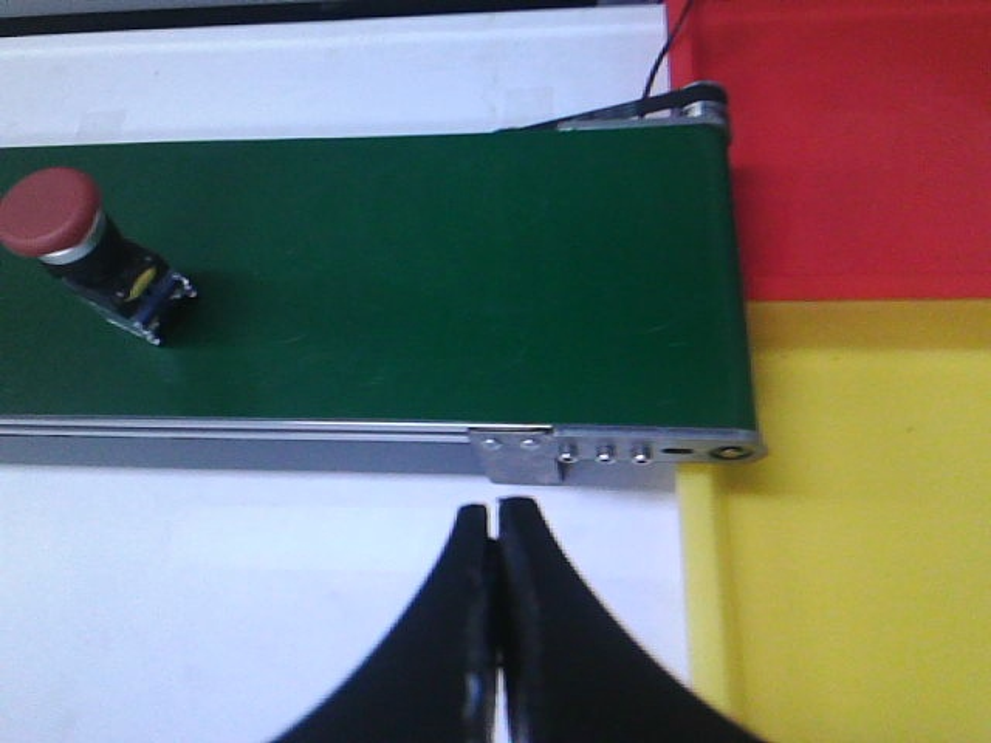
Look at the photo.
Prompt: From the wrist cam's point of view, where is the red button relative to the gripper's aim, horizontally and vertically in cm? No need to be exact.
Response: left 16 centimetres / up 2 centimetres

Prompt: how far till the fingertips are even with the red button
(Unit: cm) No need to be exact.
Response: 17 centimetres

